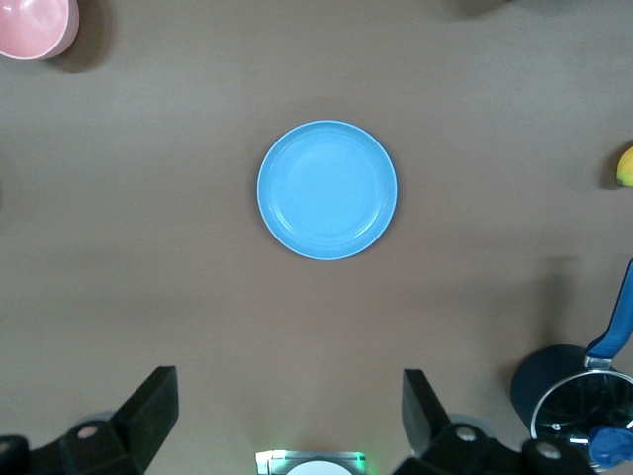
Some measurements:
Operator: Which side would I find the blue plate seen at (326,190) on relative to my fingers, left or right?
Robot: right
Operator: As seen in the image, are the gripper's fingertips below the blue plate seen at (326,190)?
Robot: yes
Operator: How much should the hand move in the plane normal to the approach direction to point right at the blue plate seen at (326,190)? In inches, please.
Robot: right by 1.0 in and up by 3.3 in
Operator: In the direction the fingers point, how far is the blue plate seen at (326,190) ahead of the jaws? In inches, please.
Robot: 16.2 in
